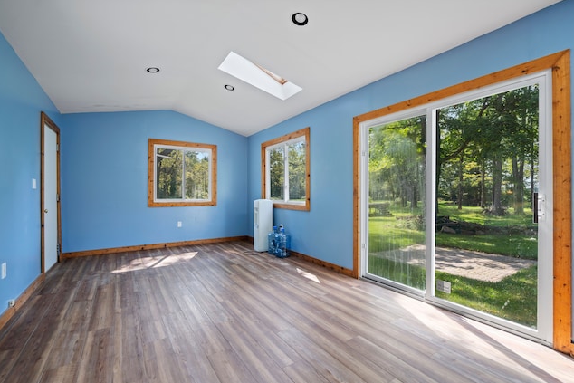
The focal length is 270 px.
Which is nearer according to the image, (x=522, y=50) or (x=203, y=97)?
(x=522, y=50)

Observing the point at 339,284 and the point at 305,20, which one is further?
the point at 339,284

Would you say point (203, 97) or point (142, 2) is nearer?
point (142, 2)

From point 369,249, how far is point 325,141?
1669 mm

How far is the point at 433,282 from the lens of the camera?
2726 millimetres

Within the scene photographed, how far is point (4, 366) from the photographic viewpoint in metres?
1.77

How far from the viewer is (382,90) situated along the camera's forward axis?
3.20 metres

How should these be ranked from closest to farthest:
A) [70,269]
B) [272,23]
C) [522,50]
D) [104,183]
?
[522,50], [272,23], [70,269], [104,183]

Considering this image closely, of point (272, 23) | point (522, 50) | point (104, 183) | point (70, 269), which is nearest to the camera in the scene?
point (522, 50)

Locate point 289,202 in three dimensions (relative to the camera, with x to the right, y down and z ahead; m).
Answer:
(0.04, 0.20, 5.09)

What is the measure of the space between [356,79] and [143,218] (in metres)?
4.50

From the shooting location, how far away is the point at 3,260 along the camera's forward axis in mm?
2406

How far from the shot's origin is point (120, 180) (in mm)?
5072

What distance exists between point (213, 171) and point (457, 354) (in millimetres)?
5158

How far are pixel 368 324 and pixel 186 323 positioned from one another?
5.11ft

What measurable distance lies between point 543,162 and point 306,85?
261cm

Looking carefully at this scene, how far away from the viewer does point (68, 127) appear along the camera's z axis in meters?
4.66

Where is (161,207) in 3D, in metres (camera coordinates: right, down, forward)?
(-2.48, 0.32, 5.40)

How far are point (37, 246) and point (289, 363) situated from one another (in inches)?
138

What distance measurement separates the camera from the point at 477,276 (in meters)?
2.47

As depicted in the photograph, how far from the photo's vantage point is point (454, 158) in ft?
8.51

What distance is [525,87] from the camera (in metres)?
2.14

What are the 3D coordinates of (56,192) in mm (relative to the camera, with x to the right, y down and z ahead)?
(-3689, 13, 4379)
